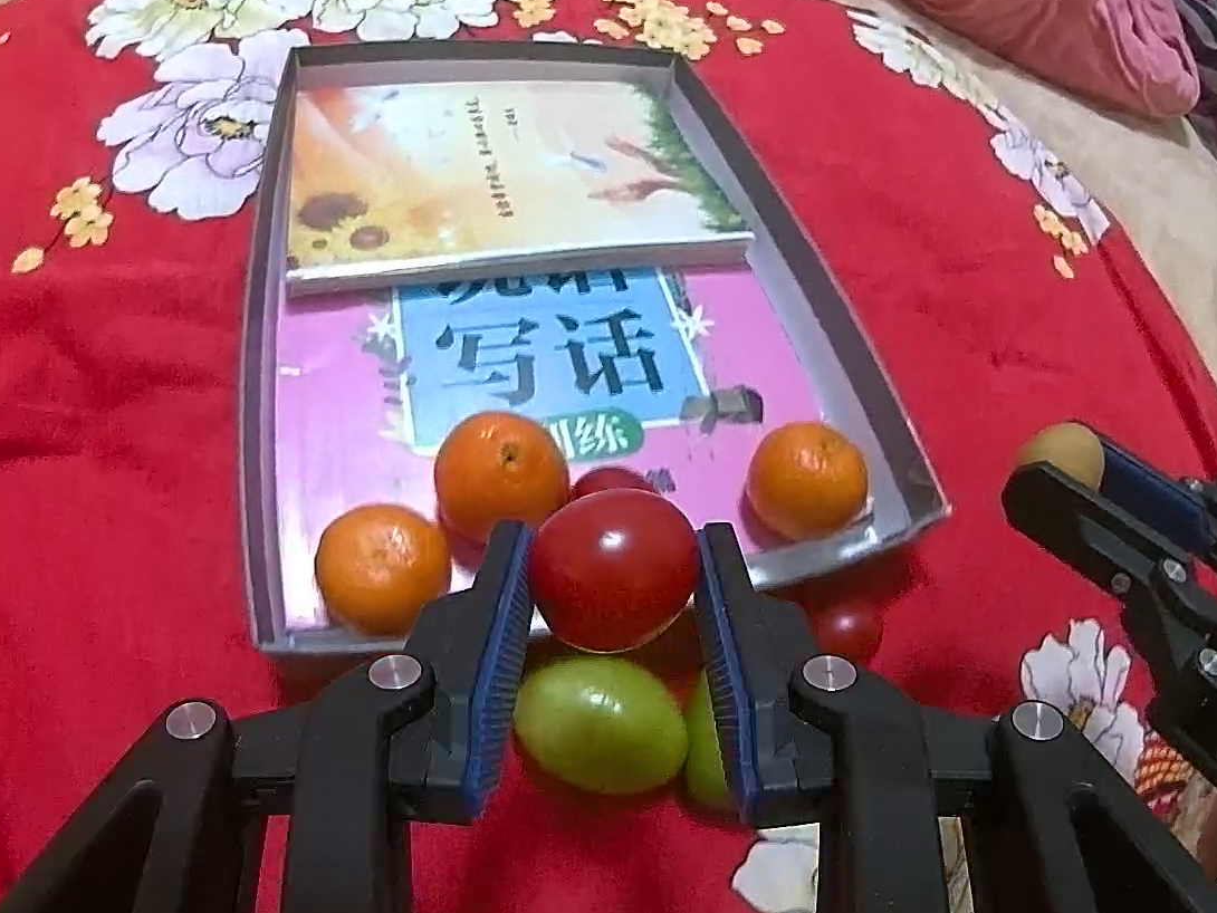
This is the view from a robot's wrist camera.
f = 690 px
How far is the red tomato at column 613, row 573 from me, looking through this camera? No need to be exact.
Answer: In camera coordinates, the red tomato at column 613, row 573 has a depth of 103 mm.
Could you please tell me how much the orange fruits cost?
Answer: I can't tell from the photo.
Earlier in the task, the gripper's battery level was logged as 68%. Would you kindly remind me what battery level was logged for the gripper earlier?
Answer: It was 68%.
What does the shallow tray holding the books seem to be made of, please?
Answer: It looks like cardboard.
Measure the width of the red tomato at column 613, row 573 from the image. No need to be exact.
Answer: The red tomato at column 613, row 573 is roughly 27 mm across.
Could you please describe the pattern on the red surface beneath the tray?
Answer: It has large pale flowers and small yellow blossoms printed on it.
